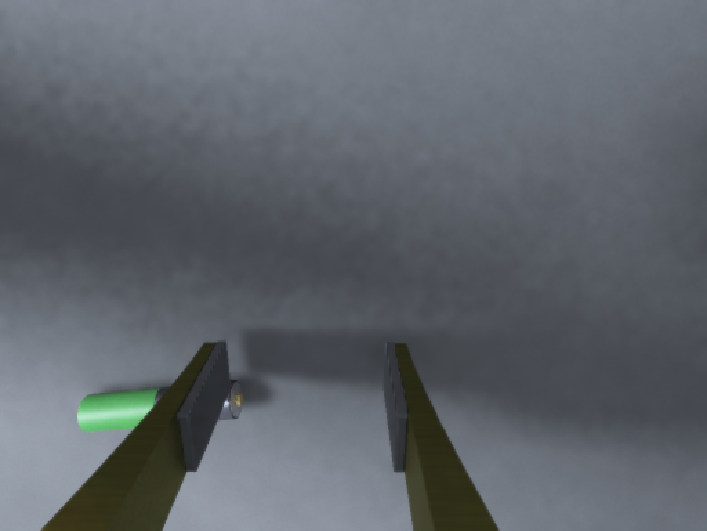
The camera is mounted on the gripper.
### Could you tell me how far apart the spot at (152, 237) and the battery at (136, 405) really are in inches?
1.9 inches.

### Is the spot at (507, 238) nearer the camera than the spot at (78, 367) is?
Yes.

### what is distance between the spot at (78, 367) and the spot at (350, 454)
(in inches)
3.3 inches.

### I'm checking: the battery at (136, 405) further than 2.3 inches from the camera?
Yes.

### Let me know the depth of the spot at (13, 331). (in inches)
4.8 inches.

